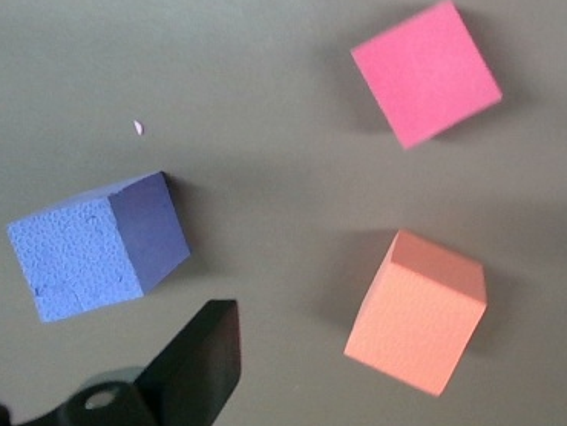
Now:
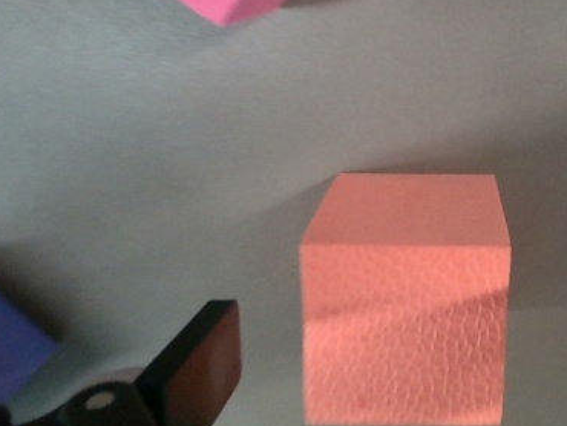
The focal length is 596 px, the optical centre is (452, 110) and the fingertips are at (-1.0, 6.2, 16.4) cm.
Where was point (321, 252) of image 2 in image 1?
[395, 268]
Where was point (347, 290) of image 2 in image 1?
[398, 293]
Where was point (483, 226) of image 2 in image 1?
[474, 288]
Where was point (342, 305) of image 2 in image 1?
[392, 299]
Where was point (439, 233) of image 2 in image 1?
[452, 284]
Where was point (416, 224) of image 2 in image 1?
[441, 274]
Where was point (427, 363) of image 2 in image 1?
[419, 347]
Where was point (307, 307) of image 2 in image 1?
[373, 291]
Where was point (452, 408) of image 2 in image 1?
[420, 375]
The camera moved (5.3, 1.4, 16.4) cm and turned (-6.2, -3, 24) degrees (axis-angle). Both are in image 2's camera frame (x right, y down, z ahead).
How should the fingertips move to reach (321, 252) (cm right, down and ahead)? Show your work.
Same point in image 1: (395, 268)
Lens distortion: small
With the camera's turn undone = (395, 268) rotated by (6.2, 3, -24) degrees = (481, 205)
Parallax in x = 481 − 321 = 160 px
Pixels from centre = 481 − 452 = 29 px
Depth = (focal length × move right − pixels from centre × move ahead) ÷ parallax = (596 × 5.3 − 29 × 16.4) ÷ 160 = (3158.8 − 475.6) ÷ 160 = 2683.2 ÷ 160 = 16.8 cm
Right of the camera = (x − centre x) × depth ÷ focal length = (321 − 452) × 16.8 ÷ 596 = -3.7 cm
Down from the camera = (y − centre y) × depth ÷ focal length = (252 − 110) × 16.8 ÷ 596 = 4.0 cm
Offset = (right, down, depth) − fingertips = (-3.7, 4.0, 16.8) − (-1.0, 6.2, 16.4) = (-2.7, -2.2, 0.4) cm
Is that point where the fingertips would close? no
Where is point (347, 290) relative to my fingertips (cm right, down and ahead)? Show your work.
Same point in image 1: (398, 293)
Lens distortion: small
With the camera's turn undone = (398, 293) rotated by (6.2, 3, -24) degrees = (493, 226)
Parallax in x = 493 − 347 = 146 px
Pixels from centre = 493 − 452 = 41 px
Depth = (focal length × move right − pixels from centre × move ahead) ÷ parallax = (596 × 5.3 − 41 × 16.4) ÷ 146 = (3158.8 − 672.4) ÷ 146 = 2486.4 ÷ 146 = 17.0 cm
Right of the camera = (x − centre x) × depth ÷ focal length = (347 − 452) × 17.0 ÷ 596 = -3.0 cm
Down from the camera = (y − centre y) × depth ÷ focal length = (290 − 110) × 17.0 ÷ 596 = 5.1 cm
Offset = (right, down, depth) − fingertips = (-3.0, 5.1, 17.0) − (-1.0, 6.2, 16.4) = (-2.0, -1.1, 0.6) cm
Is that point where the fingertips would close? maybe
